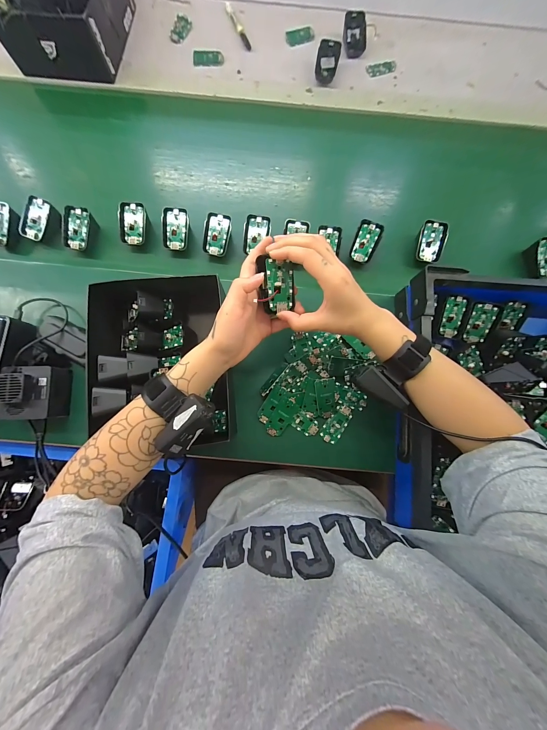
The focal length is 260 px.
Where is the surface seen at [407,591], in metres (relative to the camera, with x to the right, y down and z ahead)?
(0.112, 0.189, 0.216)

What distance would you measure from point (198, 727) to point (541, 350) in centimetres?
55.8

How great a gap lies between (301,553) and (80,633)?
7.48 inches

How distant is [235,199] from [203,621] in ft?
1.950

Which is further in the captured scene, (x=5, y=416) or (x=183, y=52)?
(x=183, y=52)

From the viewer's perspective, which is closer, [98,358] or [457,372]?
[457,372]

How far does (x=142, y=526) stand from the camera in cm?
47.9

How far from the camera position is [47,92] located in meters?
0.558

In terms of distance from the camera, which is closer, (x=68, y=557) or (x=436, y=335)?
(x=68, y=557)

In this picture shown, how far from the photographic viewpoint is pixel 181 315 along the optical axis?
1.297 feet

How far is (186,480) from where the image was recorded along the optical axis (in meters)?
0.539

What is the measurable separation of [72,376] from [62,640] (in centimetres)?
35.4

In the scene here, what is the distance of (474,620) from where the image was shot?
0.595 feet

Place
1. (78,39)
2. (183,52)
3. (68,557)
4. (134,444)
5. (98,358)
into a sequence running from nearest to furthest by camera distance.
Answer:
(68,557) < (134,444) < (98,358) < (78,39) < (183,52)

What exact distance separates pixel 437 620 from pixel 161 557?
38.4 centimetres

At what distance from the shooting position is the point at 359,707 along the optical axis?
138mm

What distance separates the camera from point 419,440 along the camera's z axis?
13.75 inches

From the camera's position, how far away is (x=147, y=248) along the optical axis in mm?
465

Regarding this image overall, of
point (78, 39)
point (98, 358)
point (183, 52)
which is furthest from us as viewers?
point (183, 52)

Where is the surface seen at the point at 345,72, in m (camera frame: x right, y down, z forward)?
(0.154, -0.624, 0.550)

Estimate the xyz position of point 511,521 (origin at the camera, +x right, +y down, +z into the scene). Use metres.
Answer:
(0.216, 0.142, 0.234)

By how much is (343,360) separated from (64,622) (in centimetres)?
40.1

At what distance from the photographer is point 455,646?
7.13 inches
